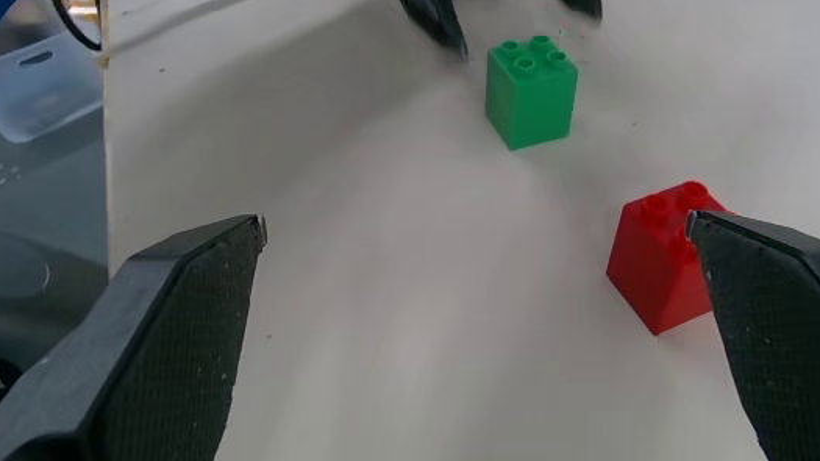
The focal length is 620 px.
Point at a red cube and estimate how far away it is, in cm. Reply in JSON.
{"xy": [670, 257], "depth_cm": 18.9}
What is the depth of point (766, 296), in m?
0.081
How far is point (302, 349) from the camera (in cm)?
20.7
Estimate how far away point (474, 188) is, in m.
0.265
